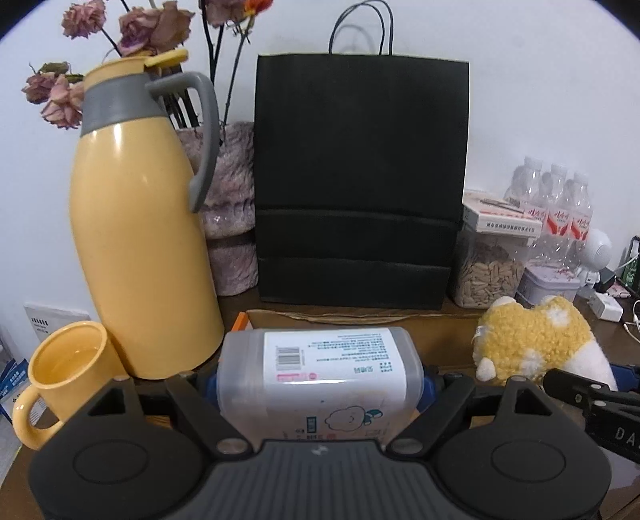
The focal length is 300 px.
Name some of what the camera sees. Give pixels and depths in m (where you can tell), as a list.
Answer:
- tall yellow flask [140, 240]: 0.214 m
- black bag [360, 180]: 0.330 m
- mug [64, 372]
- wipes tub [320, 368]: 0.104 m

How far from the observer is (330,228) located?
36.1cm

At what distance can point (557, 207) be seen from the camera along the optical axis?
0.367m

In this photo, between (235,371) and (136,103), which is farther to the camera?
(136,103)

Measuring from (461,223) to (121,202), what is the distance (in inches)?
14.27

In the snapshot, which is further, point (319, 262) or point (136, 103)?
point (319, 262)

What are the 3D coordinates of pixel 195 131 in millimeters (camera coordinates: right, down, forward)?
(-145, -184, 289)

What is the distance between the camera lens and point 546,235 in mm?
390

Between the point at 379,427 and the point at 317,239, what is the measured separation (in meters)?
0.287

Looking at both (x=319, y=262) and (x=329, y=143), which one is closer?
(x=329, y=143)

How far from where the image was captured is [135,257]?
0.216 metres

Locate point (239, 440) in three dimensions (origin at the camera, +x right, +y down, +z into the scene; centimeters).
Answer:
(-1.9, 3.6, 6.2)

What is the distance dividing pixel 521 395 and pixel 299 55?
0.374 metres

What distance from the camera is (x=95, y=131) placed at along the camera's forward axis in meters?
0.172

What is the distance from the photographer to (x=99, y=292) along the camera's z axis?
0.221m

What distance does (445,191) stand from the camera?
0.316 metres

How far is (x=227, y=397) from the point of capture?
98mm

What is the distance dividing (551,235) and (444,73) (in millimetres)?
325
